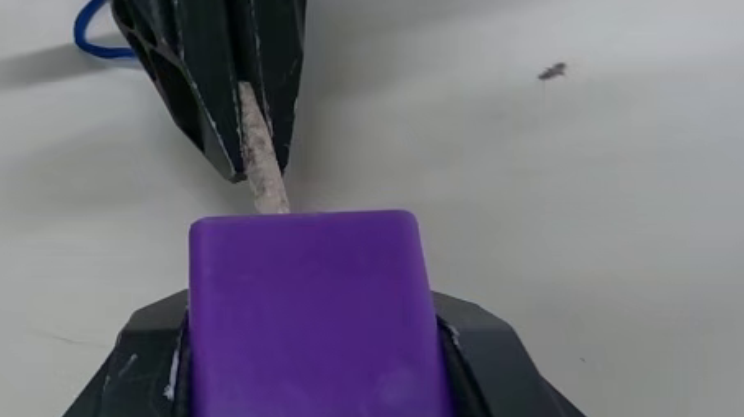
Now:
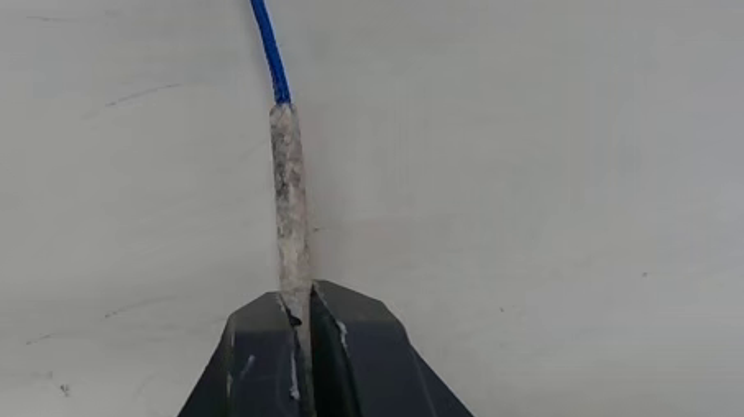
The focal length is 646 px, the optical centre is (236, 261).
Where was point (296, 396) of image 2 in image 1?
on the gripper
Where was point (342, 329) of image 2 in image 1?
on the gripper
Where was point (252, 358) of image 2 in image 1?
on the gripper
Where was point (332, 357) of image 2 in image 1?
on the gripper
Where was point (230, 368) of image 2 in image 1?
on the gripper
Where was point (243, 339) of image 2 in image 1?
on the gripper
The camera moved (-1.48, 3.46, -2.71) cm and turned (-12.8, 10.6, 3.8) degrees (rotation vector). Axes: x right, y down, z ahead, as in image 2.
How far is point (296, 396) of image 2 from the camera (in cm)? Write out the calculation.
Same point in image 1: it moves with the camera, so can't triangulate
Estimated depth: about 6.8 cm
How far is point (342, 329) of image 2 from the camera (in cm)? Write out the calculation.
Same point in image 1: it moves with the camera, so can't triangulate
Estimated depth: about 7.7 cm
